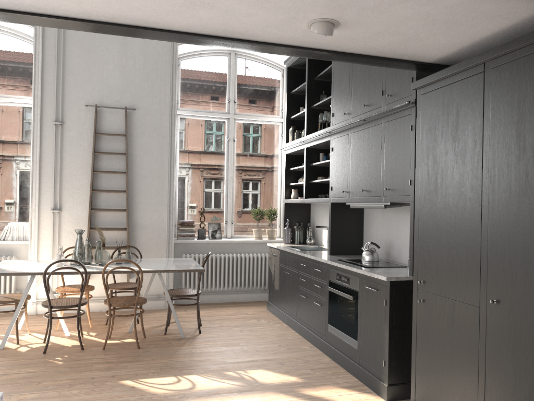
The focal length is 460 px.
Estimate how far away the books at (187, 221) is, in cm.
696.6
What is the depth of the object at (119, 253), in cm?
531.2
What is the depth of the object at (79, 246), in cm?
530.5
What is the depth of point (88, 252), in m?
5.182
